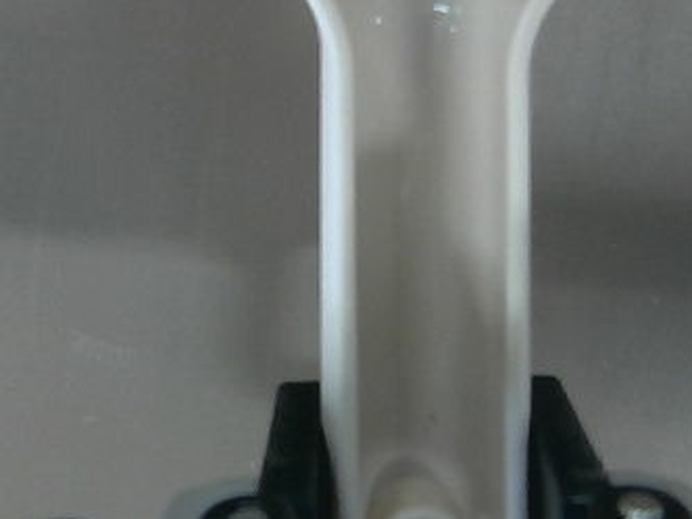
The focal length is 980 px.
Quick one: pixel (76, 211) or pixel (355, 313), which is farther out from the camera?
=> pixel (76, 211)
Depth check: which is nearer the camera, pixel (369, 176) or pixel (180, 334)?
=> pixel (369, 176)
Can you tell how far pixel (678, 105) is from the camera in centimetres? Number only.
=> 21.5
Is it pixel (520, 136) or pixel (153, 319) that's closer to the camera?
=> pixel (520, 136)
what is distance between pixel (520, 136) and pixel (369, 176)
Use centimetres. Number only.
=> 2.4
